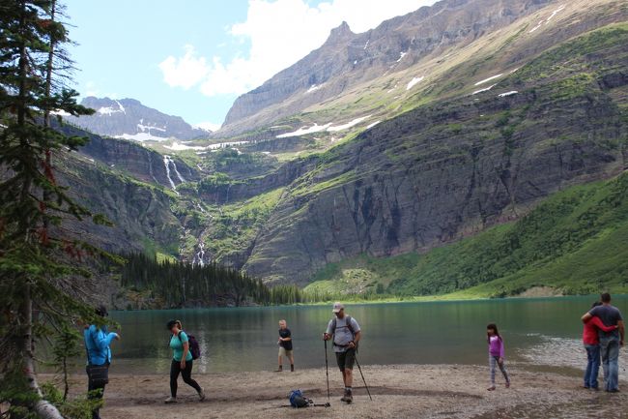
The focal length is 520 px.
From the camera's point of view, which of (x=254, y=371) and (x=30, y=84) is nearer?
(x=30, y=84)

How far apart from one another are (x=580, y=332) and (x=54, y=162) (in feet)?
212

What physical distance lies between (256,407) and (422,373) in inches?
620

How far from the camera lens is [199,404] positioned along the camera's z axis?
2453 cm

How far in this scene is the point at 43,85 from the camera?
15836mm

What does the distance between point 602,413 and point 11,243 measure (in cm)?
2106

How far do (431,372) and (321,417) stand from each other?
1797 centimetres

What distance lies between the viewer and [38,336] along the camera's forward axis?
571 inches

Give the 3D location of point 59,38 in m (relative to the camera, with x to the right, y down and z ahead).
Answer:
(-7.76, -5.21, 15.80)

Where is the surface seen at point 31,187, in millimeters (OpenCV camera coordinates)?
(-8971, -705, 16453)

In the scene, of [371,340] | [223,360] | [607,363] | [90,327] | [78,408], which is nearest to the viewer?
[78,408]

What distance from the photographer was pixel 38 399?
12.6 metres

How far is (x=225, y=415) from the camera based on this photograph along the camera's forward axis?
21.1m

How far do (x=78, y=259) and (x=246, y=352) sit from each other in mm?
44742

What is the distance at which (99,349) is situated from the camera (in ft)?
63.7

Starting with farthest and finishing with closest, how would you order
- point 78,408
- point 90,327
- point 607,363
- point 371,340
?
point 371,340 → point 607,363 → point 90,327 → point 78,408

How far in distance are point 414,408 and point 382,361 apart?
2621 centimetres

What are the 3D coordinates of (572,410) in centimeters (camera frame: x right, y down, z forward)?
(1016, 790, 2038)

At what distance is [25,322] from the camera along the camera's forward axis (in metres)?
13.7

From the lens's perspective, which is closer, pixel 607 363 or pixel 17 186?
pixel 17 186

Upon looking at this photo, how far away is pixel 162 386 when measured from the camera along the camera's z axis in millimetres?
33188

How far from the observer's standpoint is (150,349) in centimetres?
6262

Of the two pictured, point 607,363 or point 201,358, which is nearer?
point 607,363
